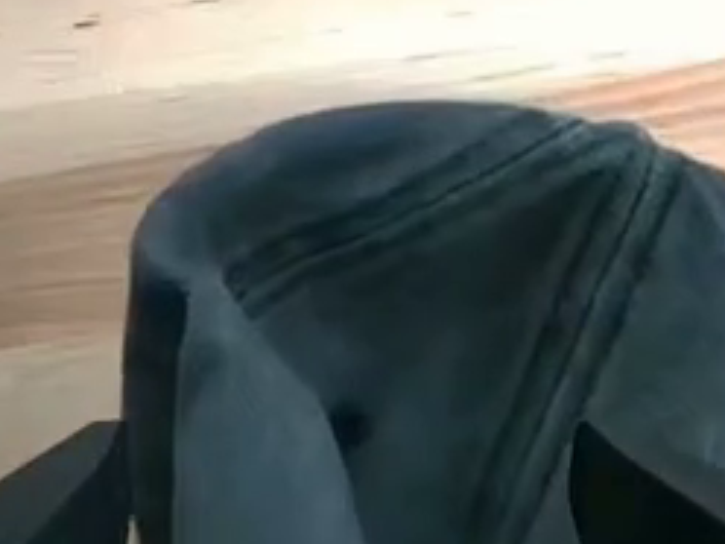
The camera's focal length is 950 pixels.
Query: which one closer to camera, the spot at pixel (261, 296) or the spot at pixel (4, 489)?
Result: spot at pixel (4, 489)
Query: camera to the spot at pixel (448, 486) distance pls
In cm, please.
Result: 16.6
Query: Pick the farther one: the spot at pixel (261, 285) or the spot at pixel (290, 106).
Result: spot at pixel (290, 106)
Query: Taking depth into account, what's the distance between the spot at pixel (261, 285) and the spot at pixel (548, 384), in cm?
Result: 5.1
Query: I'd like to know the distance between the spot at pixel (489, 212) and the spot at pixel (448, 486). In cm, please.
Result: 4.8
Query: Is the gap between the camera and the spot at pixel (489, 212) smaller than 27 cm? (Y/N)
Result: Y
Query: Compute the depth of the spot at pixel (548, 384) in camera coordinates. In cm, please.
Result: 16.3
